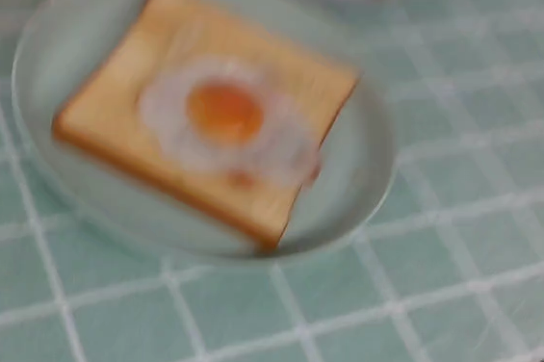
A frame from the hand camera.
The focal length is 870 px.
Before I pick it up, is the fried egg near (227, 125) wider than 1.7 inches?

yes

